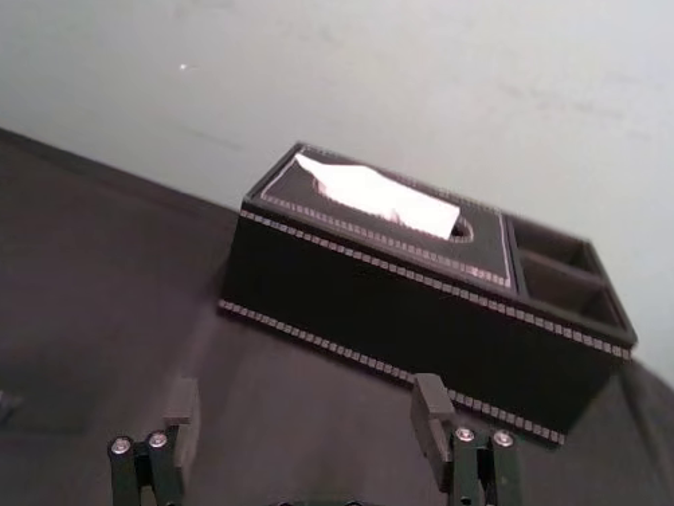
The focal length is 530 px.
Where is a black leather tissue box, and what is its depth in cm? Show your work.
Position in the image: (504, 308)
Opposite edges: (239, 219), (624, 362)
Size in the image = √((624 − 239)² + (362 − 219)²) = 411 px
Real size ≈ 23.7 cm
Distance from the camera = focal length × real size / size in the image = 530 × 23.7 / 411 = 30.6 cm
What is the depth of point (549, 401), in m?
0.32
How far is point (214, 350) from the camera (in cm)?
34.5
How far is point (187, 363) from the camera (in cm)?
33.1
